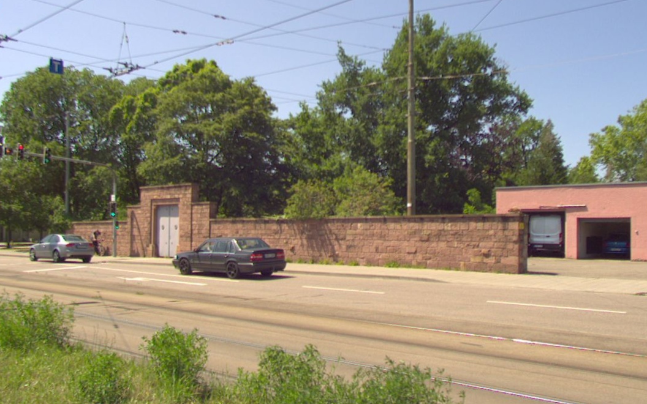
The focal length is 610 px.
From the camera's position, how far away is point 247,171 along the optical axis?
40.9 metres

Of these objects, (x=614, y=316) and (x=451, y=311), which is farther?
(x=451, y=311)

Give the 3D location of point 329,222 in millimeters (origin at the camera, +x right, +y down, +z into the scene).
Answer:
(250, 841, 25466)

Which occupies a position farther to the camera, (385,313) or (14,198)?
(14,198)

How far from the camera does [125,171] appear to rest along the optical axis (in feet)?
166

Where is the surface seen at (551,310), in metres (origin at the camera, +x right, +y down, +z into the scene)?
(4.74, 2.20, 12.69)

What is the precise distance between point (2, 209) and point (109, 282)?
38.0 metres

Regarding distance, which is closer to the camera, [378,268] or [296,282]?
[296,282]

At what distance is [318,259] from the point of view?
25.7m

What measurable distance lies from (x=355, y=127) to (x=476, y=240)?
22.3m

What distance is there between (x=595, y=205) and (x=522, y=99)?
11070mm

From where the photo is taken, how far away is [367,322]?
10827 mm

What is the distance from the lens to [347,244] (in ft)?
81.4

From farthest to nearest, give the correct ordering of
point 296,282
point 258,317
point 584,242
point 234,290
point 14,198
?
point 14,198
point 584,242
point 296,282
point 234,290
point 258,317

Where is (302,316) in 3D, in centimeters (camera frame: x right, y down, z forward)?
(-41, 213, 1159)

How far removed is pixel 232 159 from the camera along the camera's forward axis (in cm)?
3964

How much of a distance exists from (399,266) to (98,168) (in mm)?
26199

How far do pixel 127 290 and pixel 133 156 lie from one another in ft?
112

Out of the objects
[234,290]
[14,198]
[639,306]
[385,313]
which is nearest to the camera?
[385,313]

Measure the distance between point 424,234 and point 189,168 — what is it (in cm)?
1974

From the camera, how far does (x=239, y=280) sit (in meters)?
21.2

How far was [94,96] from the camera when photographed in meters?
45.1

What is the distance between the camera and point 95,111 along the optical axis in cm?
4680
